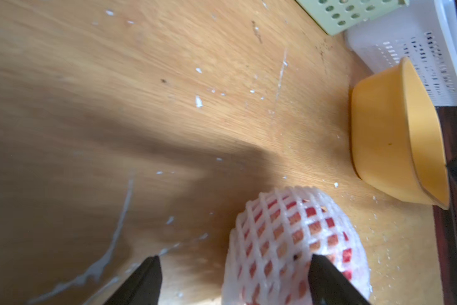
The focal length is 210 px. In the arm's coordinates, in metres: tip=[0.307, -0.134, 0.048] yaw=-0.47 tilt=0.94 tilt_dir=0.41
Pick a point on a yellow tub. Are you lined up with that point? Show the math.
Yellow tub: at (397, 152)
Spot straight below the gripper: (187, 250)
Offset right in the picture ≈ 0.216 m
Offset up in the picture ≈ 0.071 m
Picture right, in the arm's axes = (cos(yaw), sin(yaw)) = (cos(-0.47), sin(-0.47)) = (0.892, -0.453)
Picture up, in the arm's axes = (-sin(yaw), cos(yaw)) = (0.453, 0.892)
Move = offset right × picture right + offset up × picture up = 0.216 × (0.892, -0.453) + 0.071 × (0.453, 0.892) = (0.225, -0.035) m
Goal = tip + move = (0.307, -0.134) + (0.225, -0.035) = (0.532, -0.169) m
Distance to move = √(0.225² + (-0.035)²) = 0.228 m
Lined up (within 0.02 m)? 0.228 ≥ 0.02, so no
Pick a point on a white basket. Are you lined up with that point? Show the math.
White basket: at (416, 33)
Spot straight below the gripper: (187, 250)
Offset right in the picture ≈ 0.233 m
Offset up in the picture ≈ 0.198 m
Picture right, in the arm's axes = (cos(yaw), sin(yaw)) = (cos(-0.47), sin(-0.47)) = (0.892, -0.453)
Picture up, in the arm's axes = (-sin(yaw), cos(yaw)) = (0.453, 0.892)
Move = offset right × picture right + offset up × picture up = 0.233 × (0.892, -0.453) + 0.198 × (0.453, 0.892) = (0.298, 0.071) m
Goal = tip + move = (0.307, -0.134) + (0.298, 0.071) = (0.605, -0.063) m
Distance to move = √(0.298² + 0.071²) = 0.306 m
Lined up (within 0.02 m)? 0.306 ≥ 0.02, so no
